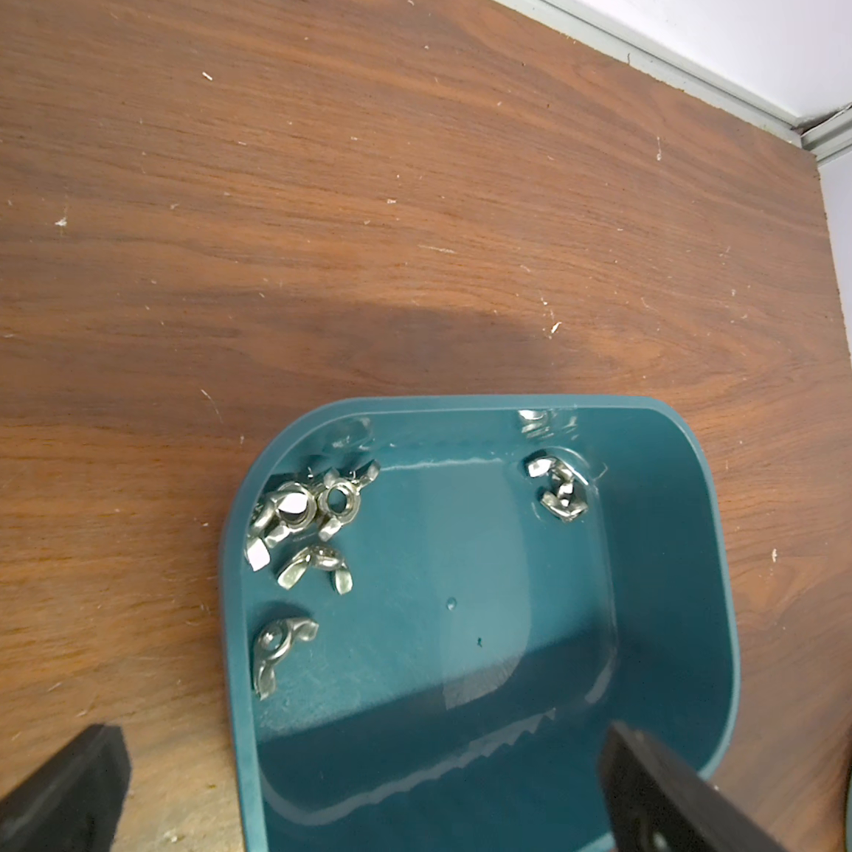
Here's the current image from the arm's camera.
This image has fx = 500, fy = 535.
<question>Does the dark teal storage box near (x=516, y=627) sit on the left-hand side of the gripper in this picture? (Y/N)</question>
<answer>N.</answer>
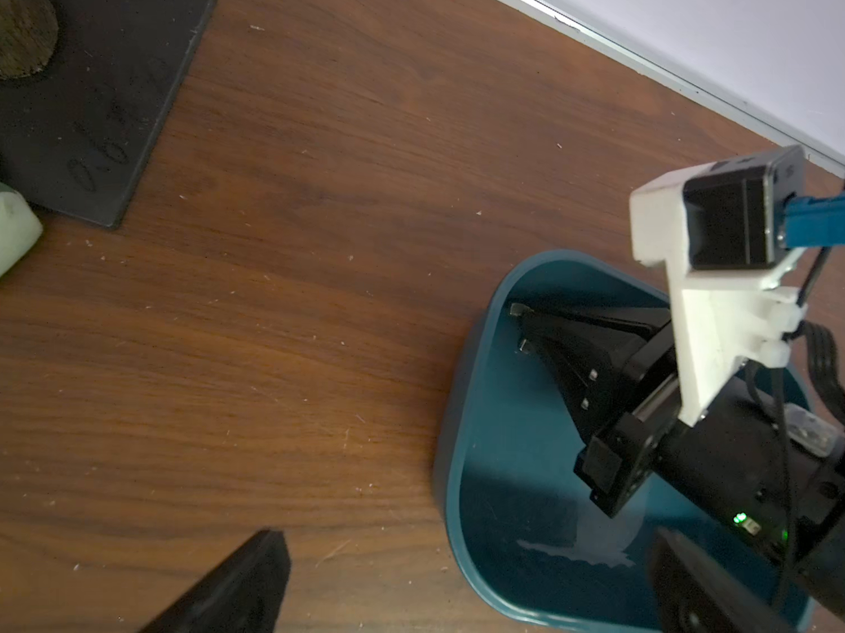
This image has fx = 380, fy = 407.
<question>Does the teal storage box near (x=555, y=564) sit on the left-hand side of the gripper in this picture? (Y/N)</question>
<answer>N.</answer>
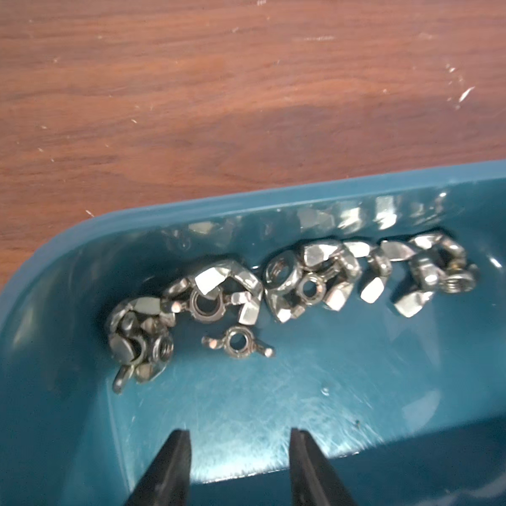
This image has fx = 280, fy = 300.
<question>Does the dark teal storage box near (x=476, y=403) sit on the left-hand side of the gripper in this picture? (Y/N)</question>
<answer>N.</answer>
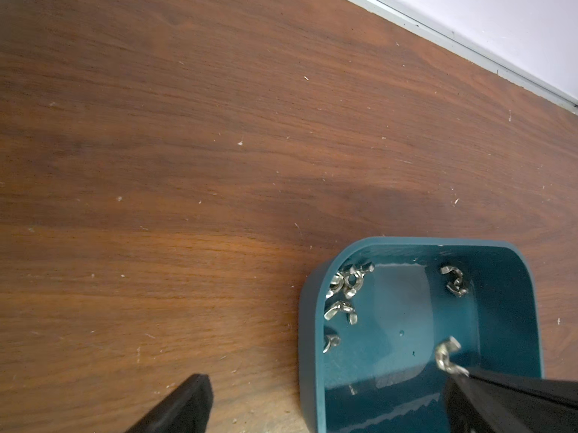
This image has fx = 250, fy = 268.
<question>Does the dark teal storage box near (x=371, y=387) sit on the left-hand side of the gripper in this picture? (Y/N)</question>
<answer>N.</answer>
